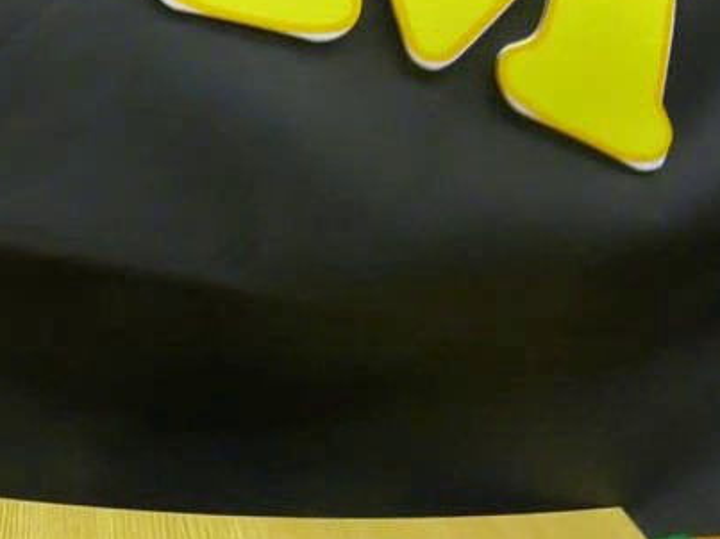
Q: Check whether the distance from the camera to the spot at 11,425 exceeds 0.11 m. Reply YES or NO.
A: YES
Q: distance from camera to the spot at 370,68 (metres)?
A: ~0.278 m
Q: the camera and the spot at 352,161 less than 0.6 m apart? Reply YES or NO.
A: YES
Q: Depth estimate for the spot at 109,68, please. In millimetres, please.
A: ~213 mm
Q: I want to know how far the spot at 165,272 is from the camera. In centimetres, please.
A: ~25.9 cm
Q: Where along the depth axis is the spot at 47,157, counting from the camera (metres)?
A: ~0.212 m
